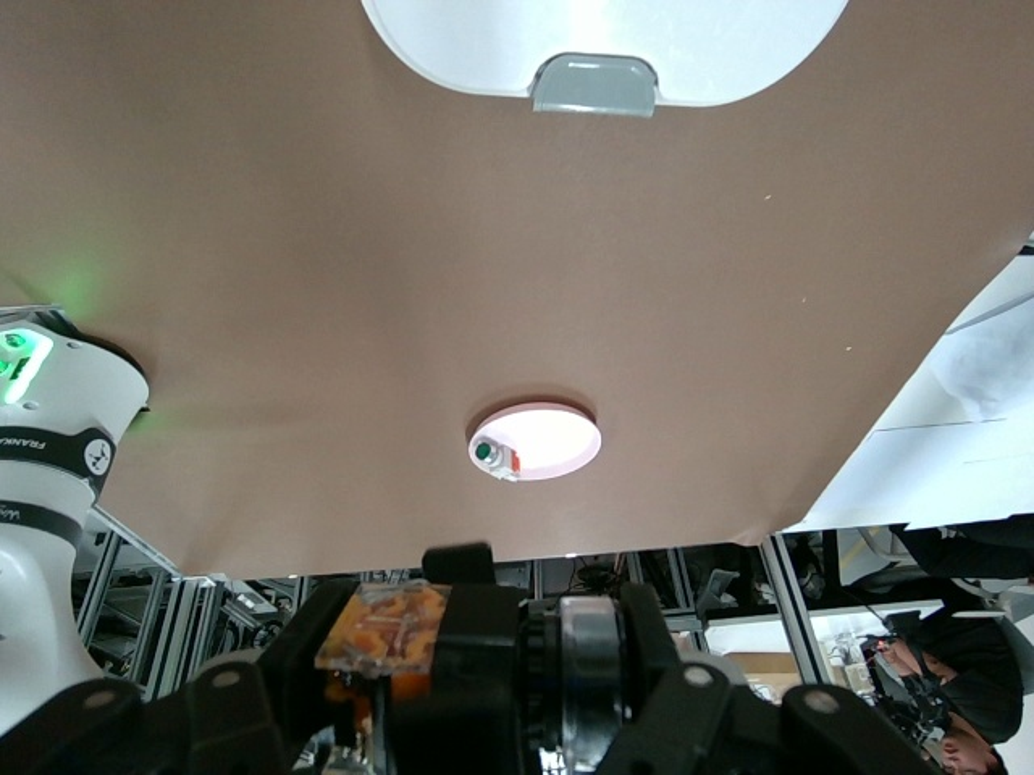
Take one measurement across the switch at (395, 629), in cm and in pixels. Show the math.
Physical span ≈ 2.2 cm
Endpoints: (339, 619), (437, 637)
Span in pixels = √((437 - 339)² + (637 - 619)²) = 100 px
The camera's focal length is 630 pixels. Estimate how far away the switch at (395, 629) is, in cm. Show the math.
Distance = focal length · physical span / span in pixels = 630 · 2.2 / 100 = 13.9 cm
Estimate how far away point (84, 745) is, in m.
0.093
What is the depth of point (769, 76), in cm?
32.0
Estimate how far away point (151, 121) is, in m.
0.469
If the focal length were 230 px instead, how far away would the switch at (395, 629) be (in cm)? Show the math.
Distance = focal length · physical span / span in pixels = 230 · 2.2 / 100 = 5.1 cm
